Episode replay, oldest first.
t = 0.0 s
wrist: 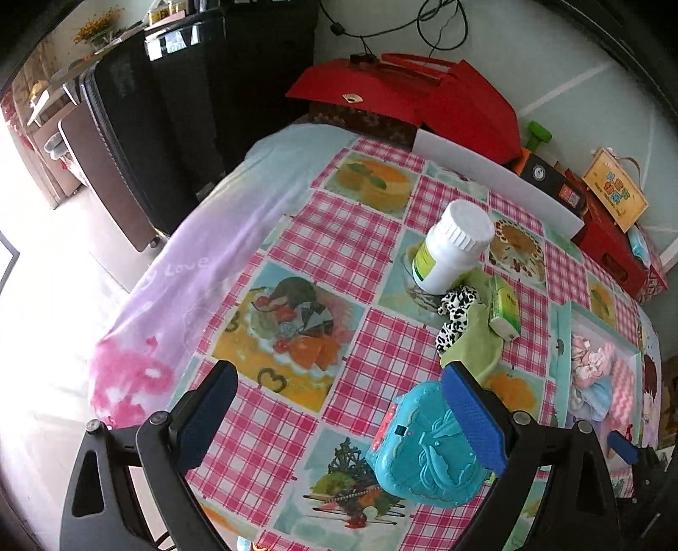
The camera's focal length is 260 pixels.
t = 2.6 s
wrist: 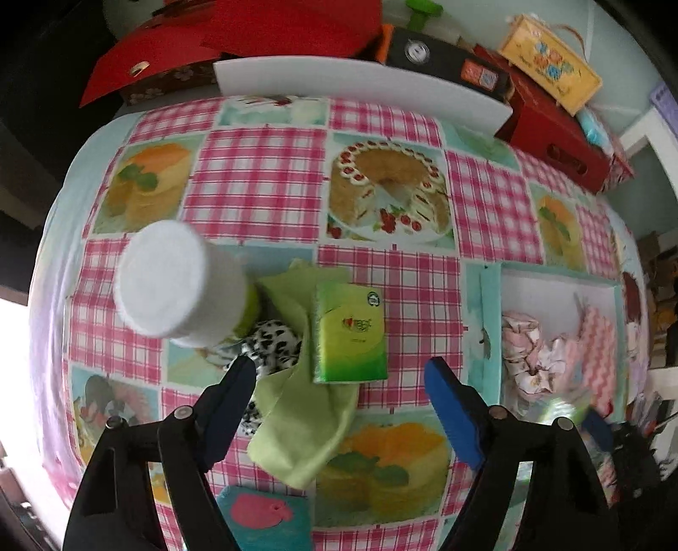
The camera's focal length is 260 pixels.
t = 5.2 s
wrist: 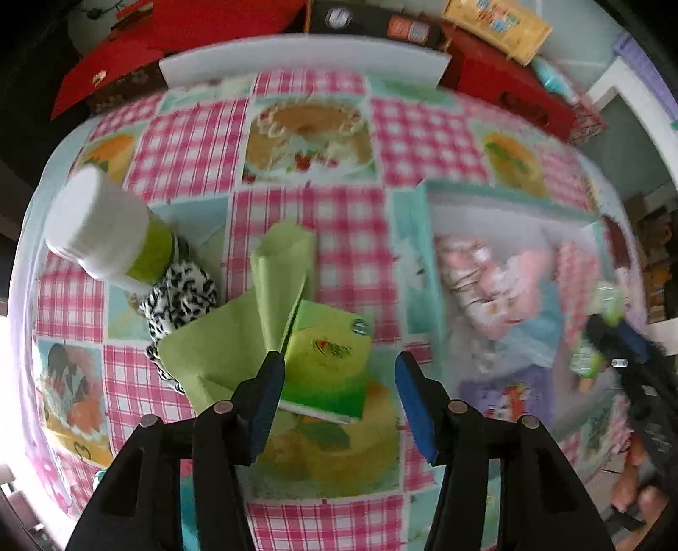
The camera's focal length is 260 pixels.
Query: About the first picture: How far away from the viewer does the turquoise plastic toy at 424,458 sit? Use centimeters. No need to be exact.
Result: 13 cm.
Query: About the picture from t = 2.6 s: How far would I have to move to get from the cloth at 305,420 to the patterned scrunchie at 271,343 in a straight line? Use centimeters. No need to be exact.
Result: I'd say 5 cm.
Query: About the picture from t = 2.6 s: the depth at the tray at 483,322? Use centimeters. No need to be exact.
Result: The tray at 483,322 sits about 20 cm away.
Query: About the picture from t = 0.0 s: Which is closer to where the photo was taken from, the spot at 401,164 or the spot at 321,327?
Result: Closer: the spot at 321,327
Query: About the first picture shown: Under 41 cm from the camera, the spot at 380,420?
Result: yes
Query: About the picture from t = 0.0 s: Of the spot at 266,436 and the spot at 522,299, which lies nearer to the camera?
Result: Pretty sure it's the spot at 266,436.
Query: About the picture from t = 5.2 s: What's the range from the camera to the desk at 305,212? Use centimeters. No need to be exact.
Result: The desk at 305,212 sits about 19 cm away.
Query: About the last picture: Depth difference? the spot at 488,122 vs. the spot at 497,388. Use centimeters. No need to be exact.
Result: My estimate is 8 cm.
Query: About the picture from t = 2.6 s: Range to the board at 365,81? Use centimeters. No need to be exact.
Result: I'd say 24 cm.
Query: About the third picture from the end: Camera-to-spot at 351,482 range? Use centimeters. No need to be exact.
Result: Approximately 19 cm.
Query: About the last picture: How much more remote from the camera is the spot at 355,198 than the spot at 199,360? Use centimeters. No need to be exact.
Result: Around 6 cm, I think.
